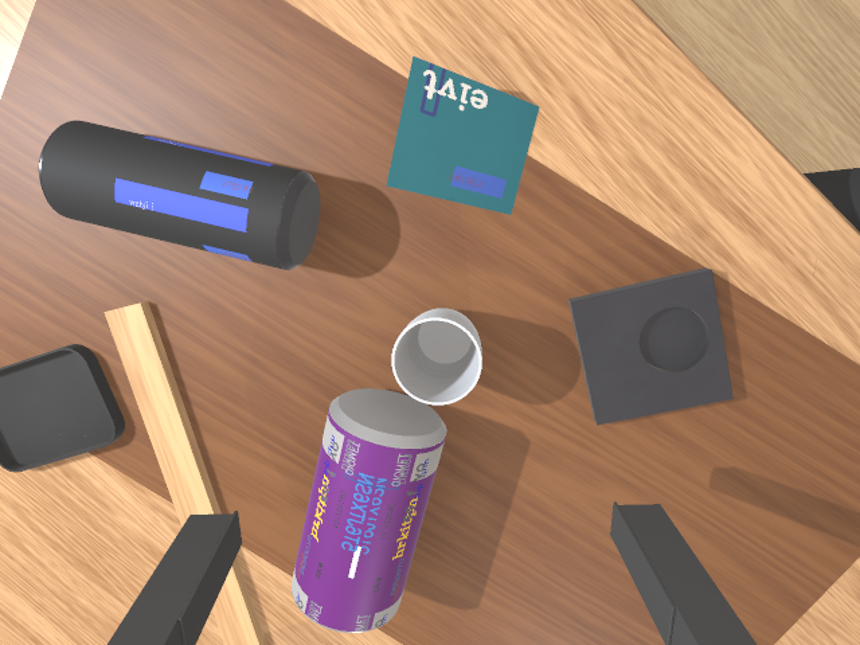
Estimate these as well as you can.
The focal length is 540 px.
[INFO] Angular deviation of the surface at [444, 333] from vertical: 90 deg
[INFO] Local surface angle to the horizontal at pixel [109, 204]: 24 deg
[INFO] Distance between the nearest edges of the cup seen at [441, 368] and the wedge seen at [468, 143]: 56mm
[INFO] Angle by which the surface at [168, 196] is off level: 1 deg
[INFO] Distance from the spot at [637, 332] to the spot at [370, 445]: 157mm
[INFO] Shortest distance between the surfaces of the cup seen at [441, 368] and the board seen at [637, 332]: 54mm
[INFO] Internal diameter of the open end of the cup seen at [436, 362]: 42mm
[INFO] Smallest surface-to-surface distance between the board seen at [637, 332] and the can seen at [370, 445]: 84mm
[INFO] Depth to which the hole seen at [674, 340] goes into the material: 6mm
